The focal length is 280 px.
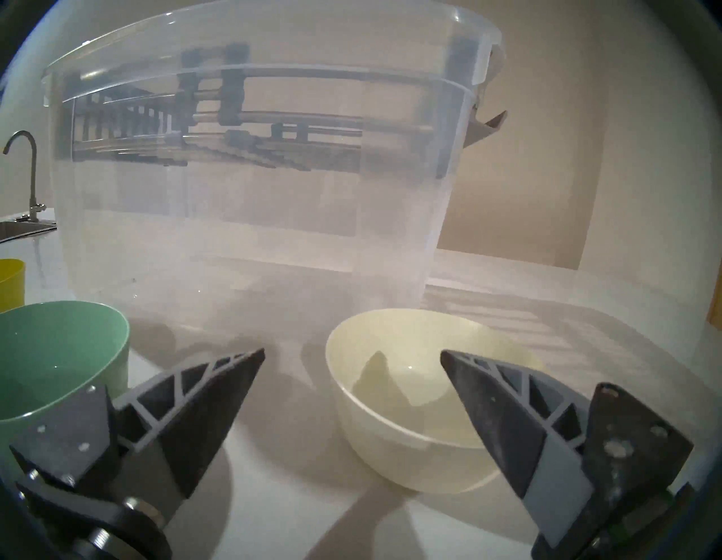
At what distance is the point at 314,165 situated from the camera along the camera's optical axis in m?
0.168

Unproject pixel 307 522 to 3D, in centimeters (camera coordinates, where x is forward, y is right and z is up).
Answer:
(9.5, -2.0, -9.8)

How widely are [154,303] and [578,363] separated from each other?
38.8 cm

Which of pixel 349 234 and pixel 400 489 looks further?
pixel 349 234

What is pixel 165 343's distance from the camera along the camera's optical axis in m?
0.199

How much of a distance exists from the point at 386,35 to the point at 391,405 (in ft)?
0.703

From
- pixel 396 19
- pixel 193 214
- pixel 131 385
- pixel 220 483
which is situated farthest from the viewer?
pixel 193 214

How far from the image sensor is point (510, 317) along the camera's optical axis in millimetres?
332

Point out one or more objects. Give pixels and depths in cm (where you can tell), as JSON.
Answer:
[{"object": "green bowl", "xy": [50, 352]}, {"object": "cream bowl", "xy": [410, 391], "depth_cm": 17.8}]

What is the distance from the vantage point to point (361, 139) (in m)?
0.160

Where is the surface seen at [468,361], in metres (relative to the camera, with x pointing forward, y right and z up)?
(0.095, 0.040, -0.030)

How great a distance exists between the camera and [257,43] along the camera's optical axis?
0.448ft

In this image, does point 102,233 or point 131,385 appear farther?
point 102,233

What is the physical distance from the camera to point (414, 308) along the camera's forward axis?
0.684 ft

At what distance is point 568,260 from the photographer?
100.5 cm

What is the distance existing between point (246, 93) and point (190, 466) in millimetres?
186

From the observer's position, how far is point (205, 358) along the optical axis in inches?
7.50

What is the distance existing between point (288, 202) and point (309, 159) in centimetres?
3.1
